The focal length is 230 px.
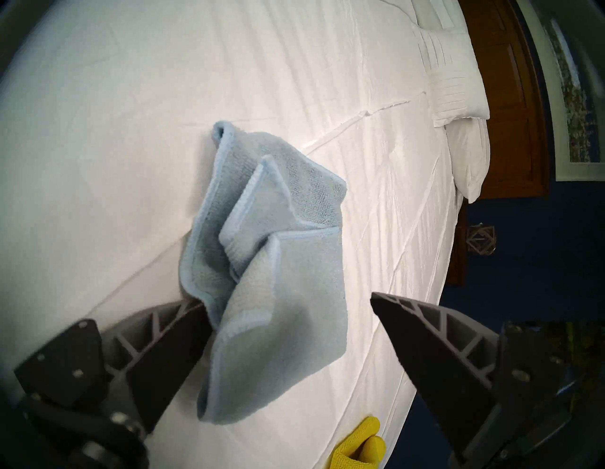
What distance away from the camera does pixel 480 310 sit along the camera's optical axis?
1.322m

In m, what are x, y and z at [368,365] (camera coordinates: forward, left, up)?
(0.278, -0.086, -0.169)

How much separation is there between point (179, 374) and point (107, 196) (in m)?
0.072

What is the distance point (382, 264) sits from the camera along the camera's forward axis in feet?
1.061

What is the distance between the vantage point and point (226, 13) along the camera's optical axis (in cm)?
12.1

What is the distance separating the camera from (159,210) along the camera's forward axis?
0.095 m

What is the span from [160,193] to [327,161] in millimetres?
162

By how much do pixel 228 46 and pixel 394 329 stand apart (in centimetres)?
17.7

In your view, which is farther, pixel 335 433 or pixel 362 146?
pixel 362 146

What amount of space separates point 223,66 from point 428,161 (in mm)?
624

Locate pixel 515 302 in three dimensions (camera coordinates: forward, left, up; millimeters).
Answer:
(1215, -1350, -434)

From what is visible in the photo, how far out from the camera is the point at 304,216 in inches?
6.49

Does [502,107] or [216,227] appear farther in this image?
[502,107]

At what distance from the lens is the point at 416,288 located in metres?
0.474

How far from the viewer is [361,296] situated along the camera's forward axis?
265 mm

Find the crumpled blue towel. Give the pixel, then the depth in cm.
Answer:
[262,281], 9.8 cm

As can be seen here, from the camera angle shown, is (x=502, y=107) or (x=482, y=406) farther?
(x=502, y=107)

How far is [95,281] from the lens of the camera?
73 millimetres
